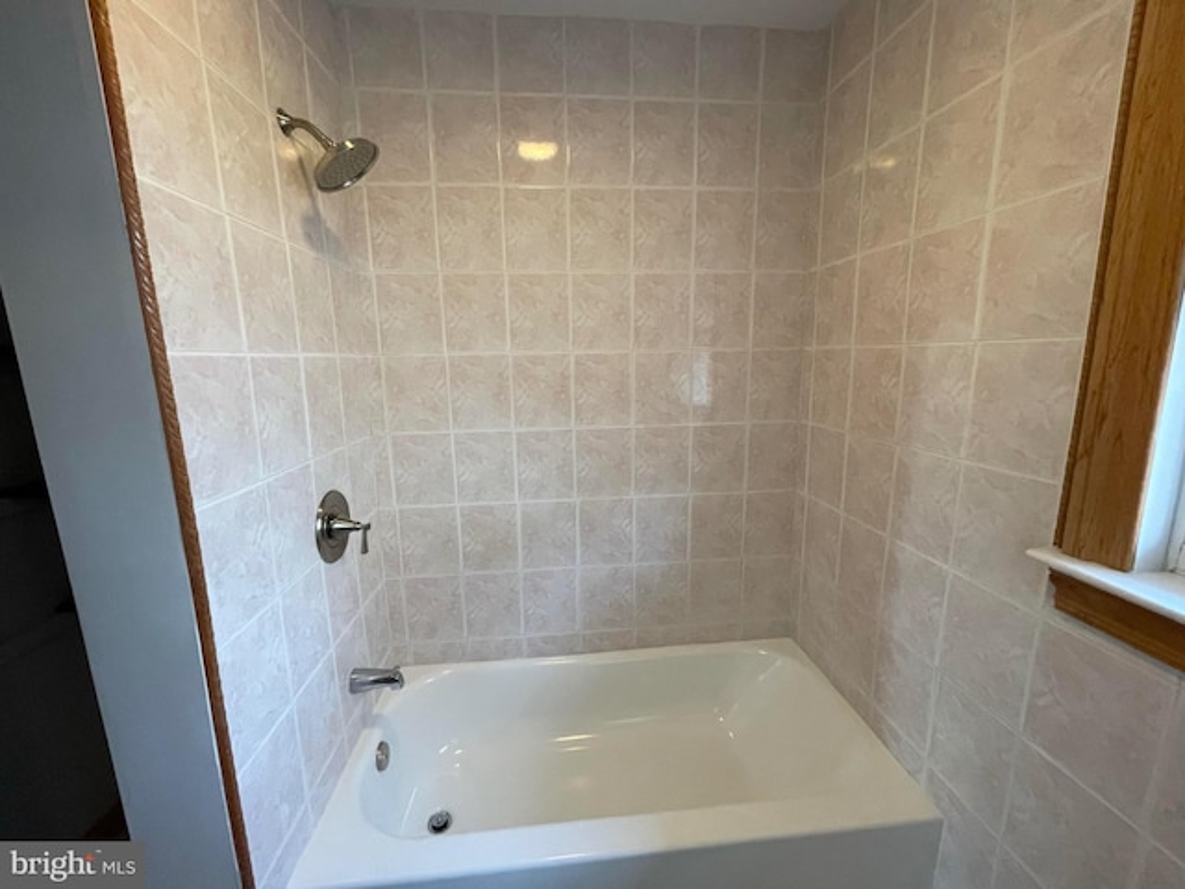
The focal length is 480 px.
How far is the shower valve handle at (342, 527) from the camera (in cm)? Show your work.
Edges: (334, 489), (334, 563)
True size: about 16.9 cm
Apparent size = 563 - 489 = 74 px
Distance from the camera = focal length * true size / apparent size = 480 * 16.9 / 74 = 109.6 cm
